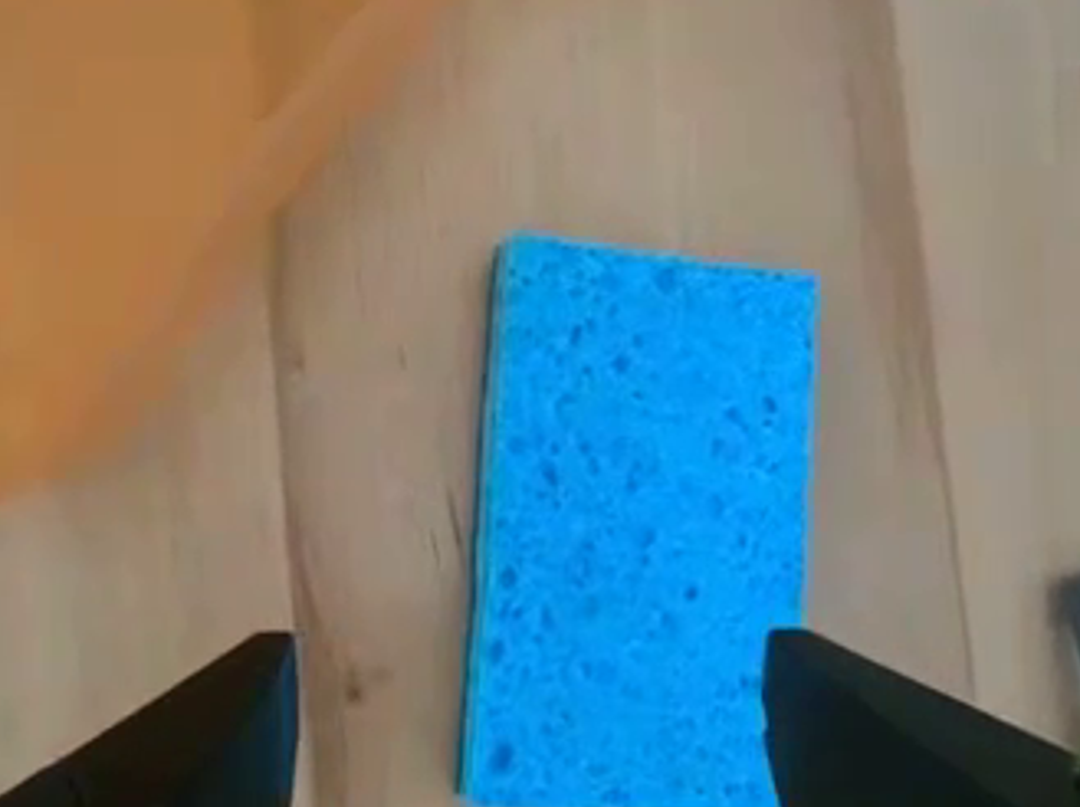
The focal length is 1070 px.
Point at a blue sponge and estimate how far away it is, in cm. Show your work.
Position in the image: (645, 526)
Edge pixels: (476, 521), (807, 543)
Apparent size = √((807 − 476)² + (543 − 521)²) = 332 px
Physical size ≈ 6.3 cm
Depth = focal length × physical size / apparent size = 1070 × 6.3 / 332 = 20.3 cm
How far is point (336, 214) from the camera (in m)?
0.20
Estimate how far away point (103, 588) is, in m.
0.19
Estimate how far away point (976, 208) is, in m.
0.23
